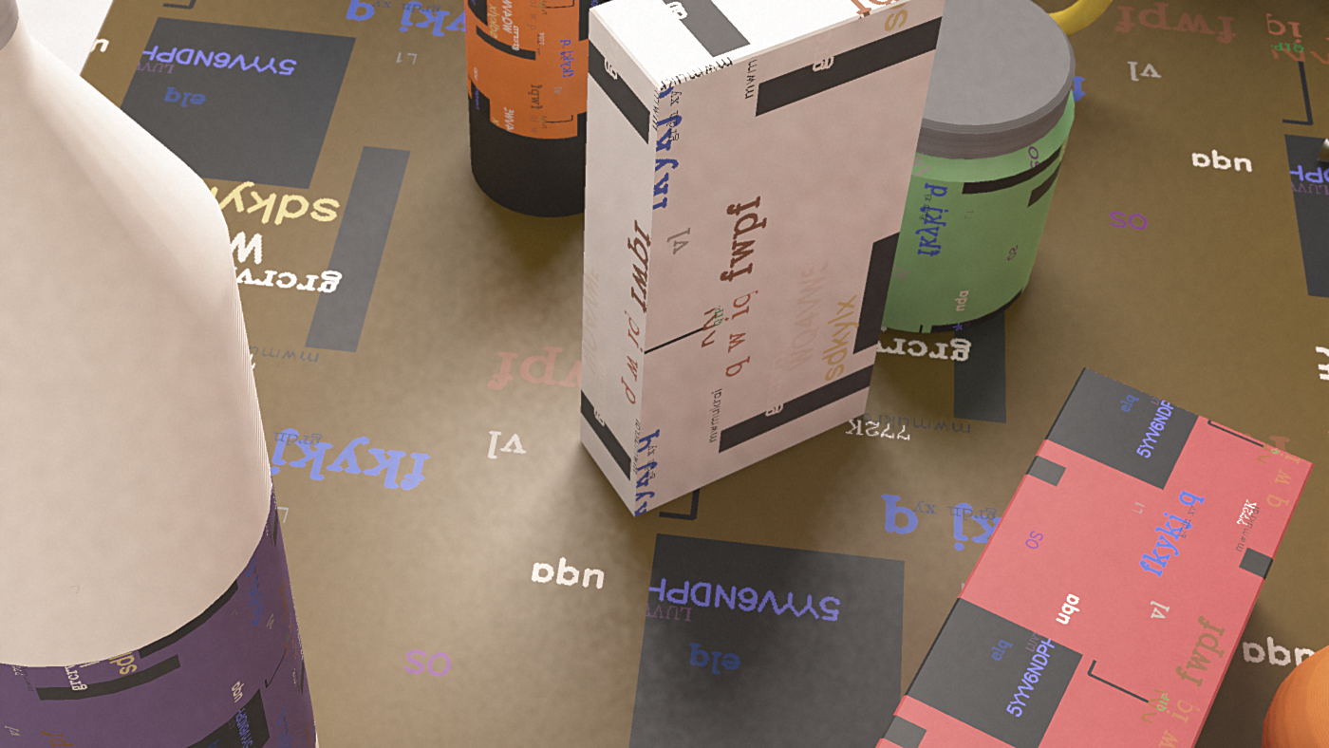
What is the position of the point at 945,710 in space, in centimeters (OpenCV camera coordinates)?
(7.5, 9.0, 52.4)

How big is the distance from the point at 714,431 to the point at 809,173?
0.351ft

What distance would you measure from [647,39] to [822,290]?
0.409ft

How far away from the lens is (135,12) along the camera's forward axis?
31.33 inches

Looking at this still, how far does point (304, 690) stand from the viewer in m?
0.515

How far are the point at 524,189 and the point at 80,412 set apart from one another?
368mm

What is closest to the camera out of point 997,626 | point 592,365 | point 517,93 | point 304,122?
point 997,626

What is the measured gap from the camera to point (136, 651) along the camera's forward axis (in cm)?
42.5

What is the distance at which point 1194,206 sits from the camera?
75.2 centimetres

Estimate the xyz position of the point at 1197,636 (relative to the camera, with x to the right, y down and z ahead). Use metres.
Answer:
(0.147, 0.073, 0.543)

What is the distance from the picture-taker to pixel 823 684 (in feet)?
1.993

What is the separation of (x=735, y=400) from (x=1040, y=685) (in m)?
0.146

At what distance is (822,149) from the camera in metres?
0.558

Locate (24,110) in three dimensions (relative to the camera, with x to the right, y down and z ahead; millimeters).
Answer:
(-113, -47, 348)

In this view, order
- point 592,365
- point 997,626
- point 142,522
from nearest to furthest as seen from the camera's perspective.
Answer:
point 142,522, point 997,626, point 592,365

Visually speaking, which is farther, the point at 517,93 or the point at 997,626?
the point at 517,93

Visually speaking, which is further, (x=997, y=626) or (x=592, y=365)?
(x=592, y=365)

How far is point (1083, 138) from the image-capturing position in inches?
30.46

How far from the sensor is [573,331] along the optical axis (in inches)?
27.41

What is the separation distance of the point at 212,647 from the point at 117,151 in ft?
0.419

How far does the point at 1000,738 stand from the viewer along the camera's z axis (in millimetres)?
520

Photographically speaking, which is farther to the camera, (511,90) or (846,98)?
(511,90)

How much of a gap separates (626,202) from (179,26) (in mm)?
318
